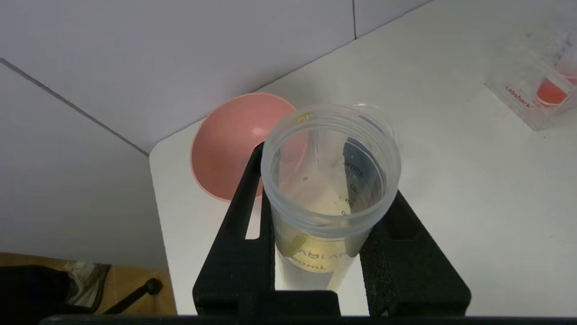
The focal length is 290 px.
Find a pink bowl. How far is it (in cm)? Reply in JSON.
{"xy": [237, 125], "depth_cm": 41.2}
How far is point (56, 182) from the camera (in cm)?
47.2
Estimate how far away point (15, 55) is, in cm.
30.0
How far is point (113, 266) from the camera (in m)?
1.274
